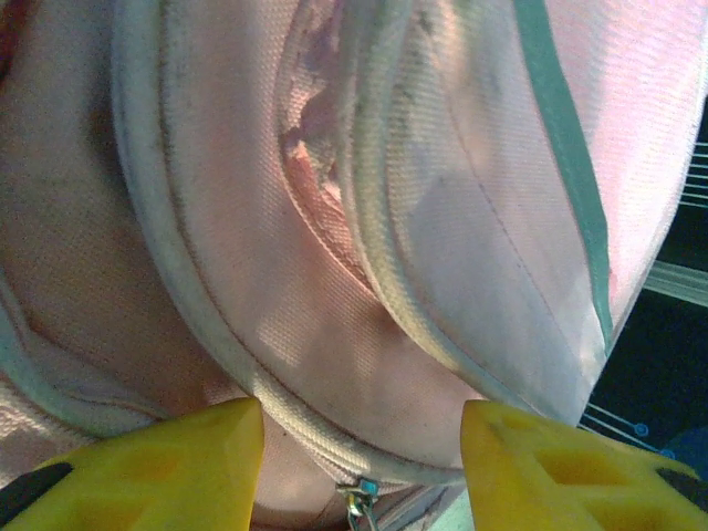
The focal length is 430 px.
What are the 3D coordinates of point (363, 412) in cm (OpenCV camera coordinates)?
(0.2, 3.6, 10.5)

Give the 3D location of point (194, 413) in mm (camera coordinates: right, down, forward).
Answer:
(-30, 28, 81)

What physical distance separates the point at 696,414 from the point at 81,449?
788 millimetres

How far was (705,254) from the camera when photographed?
649 mm

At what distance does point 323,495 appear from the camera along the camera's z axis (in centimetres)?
11.4

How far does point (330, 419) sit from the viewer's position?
0.322 feet

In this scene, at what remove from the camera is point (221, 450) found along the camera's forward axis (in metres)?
0.069

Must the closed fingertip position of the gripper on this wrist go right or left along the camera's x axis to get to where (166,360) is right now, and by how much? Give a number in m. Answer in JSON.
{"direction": "left", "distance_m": 0.038}

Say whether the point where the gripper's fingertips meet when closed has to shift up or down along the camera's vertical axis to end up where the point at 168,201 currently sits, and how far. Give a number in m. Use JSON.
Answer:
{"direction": "up", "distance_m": 0.045}

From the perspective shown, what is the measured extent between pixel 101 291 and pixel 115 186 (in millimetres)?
19

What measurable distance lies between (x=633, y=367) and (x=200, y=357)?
30.45 inches

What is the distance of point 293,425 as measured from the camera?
9.3cm

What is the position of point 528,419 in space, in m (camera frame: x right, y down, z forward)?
(0.032, 0.028, 0.078)

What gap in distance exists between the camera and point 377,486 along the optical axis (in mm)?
114

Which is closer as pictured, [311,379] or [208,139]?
[208,139]

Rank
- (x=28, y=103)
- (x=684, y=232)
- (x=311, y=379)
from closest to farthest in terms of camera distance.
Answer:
(x=28, y=103)
(x=311, y=379)
(x=684, y=232)

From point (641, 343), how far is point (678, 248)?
6.36 inches

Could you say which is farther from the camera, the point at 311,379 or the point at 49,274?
the point at 311,379

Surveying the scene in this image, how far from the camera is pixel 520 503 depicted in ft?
0.199

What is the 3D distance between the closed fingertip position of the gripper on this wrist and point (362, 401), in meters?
0.012

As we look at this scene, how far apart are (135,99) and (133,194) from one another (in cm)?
1.5

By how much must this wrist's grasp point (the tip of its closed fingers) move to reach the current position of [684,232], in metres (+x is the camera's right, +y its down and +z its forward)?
(0.494, -0.082, 0.545)

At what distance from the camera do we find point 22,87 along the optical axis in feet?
0.208

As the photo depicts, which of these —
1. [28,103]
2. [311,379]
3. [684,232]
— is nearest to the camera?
[28,103]

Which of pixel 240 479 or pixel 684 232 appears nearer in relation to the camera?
pixel 240 479

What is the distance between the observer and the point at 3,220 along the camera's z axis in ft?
0.215
